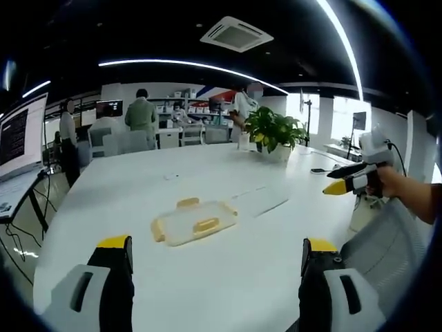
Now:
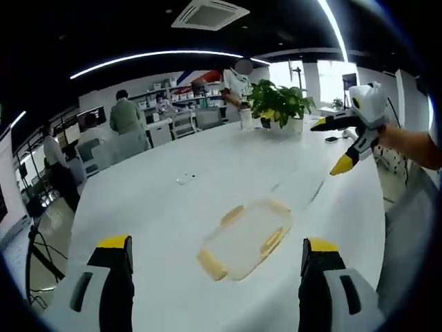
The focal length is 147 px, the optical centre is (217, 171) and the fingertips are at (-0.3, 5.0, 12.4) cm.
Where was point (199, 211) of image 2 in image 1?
[169, 198]
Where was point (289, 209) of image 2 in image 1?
[234, 212]
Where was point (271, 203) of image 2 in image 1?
[223, 204]
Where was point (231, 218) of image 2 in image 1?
[185, 205]
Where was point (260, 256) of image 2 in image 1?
[193, 234]
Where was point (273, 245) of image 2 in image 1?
[208, 230]
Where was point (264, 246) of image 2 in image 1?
[197, 226]
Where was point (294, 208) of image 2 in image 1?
[243, 214]
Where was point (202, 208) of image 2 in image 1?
[172, 197]
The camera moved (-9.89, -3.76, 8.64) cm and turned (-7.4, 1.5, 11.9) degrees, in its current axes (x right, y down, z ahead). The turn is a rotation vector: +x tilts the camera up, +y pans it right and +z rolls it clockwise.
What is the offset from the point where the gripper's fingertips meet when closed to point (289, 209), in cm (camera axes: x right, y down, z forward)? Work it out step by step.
In image 1: (234, 212)
Lens distortion: too large to triangulate
Estimated depth ~ 28.7 cm
Right of the camera ~ 15.6 cm
Down from the camera ~ 8.3 cm
From the fingertips = (right, down, depth) - fingertips = (15.6, 8.3, 28.7) - (-0.3, 5.0, 12.4) = (15.9, 3.3, 16.3) cm
Between the fingers? no
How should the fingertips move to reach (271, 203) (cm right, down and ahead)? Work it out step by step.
In image 1: (223, 204)
Lens distortion: small
Without the rotation = (223, 204) rotated by (7.4, -1.5, -11.9) degrees = (224, 183)
Parallax in x = 224 - 271 = -47 px
Pixels from centre = 224 - 217 = 7 px
Depth = (focal length * move right - pixels from centre * move ahead) / parallax = (147 * (-9.89) - 7 * 8.64) / (-47) = (-1453.83 - 60.48) / (-47) = -1514.31 / (-47) = 32.2 cm
Right of the camera ~ 12.4 cm
Down from the camera ~ 7.3 cm
From the fingertips = (right, down, depth) - fingertips = (12.4, 7.3, 32.2) - (-0.3, 5.0, 12.4) = (12.7, 2.3, 19.8) cm
Between the fingers? no
